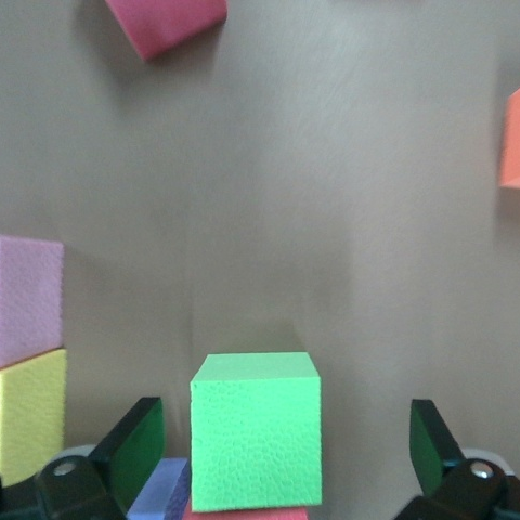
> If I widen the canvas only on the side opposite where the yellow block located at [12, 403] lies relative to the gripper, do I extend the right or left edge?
Right
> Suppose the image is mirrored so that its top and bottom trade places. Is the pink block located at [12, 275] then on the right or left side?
Left
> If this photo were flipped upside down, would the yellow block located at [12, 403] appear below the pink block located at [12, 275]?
No
